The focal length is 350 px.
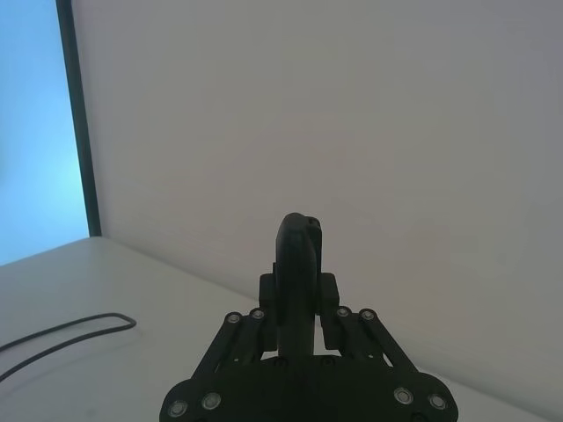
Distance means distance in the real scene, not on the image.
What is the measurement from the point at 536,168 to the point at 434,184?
8.9cm

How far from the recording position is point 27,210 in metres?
1.03

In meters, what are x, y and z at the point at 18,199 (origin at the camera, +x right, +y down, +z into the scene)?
(-0.812, -0.037, 1.047)

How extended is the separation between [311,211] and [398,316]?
16.8 cm

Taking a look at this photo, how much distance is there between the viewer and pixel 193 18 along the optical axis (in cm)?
46.2

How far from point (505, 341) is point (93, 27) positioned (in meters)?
0.73

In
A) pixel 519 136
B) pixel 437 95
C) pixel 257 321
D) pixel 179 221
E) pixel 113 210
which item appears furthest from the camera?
pixel 113 210

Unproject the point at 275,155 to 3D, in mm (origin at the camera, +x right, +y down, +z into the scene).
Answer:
(-10, -73, 453)

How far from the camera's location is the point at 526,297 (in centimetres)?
34.8

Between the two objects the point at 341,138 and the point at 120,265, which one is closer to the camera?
the point at 341,138

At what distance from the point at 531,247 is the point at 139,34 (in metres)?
0.58

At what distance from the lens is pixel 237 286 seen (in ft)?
1.80

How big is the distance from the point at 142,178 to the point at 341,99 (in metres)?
0.39

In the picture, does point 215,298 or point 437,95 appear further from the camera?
point 215,298

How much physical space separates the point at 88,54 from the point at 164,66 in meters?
0.18

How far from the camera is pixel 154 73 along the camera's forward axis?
0.52 metres

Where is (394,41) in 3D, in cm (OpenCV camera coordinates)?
(11.2, -17.1, 34.7)

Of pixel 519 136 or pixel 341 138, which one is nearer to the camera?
pixel 519 136

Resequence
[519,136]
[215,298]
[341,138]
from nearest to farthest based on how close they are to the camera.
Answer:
[519,136]
[341,138]
[215,298]

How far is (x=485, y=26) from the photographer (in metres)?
0.31

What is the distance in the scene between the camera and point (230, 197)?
0.51 m

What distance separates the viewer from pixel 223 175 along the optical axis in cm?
50.7

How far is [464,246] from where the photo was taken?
365 mm
